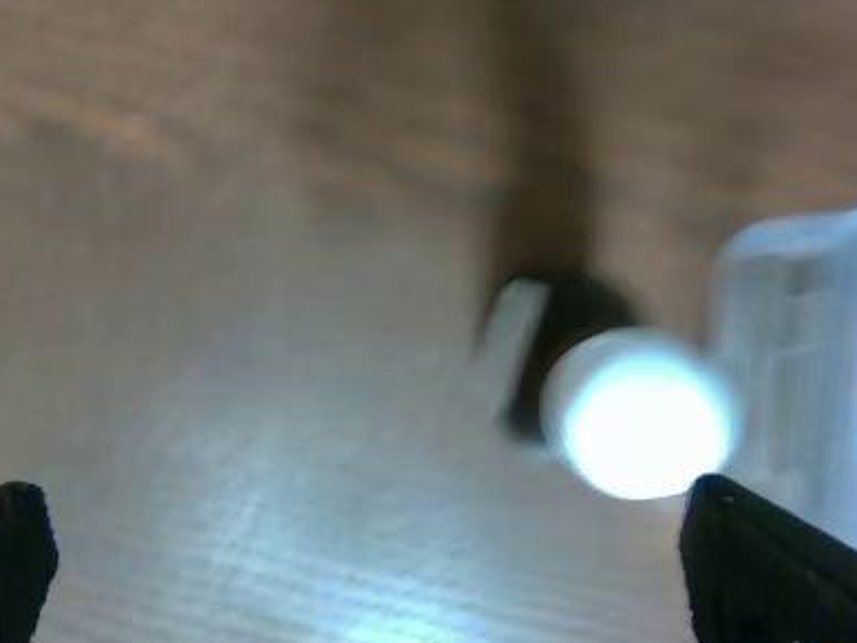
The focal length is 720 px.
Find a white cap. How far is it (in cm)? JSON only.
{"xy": [637, 396], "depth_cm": 13.2}
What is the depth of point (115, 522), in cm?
25.5
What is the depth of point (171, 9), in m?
0.249
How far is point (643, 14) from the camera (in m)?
0.241
